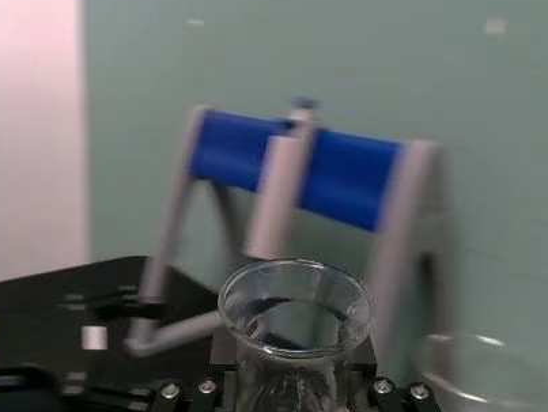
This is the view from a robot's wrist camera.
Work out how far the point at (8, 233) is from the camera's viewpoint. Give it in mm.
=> Approximately 1017 mm.
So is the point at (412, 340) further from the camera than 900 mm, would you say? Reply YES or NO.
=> NO.
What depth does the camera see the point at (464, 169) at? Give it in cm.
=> 44.8 cm.
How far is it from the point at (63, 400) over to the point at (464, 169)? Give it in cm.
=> Just about 34.7 cm.
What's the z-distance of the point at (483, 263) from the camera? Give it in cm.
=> Roughly 44.8 cm from the viewpoint.
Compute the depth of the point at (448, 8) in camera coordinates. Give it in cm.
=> Maybe 43.7 cm.
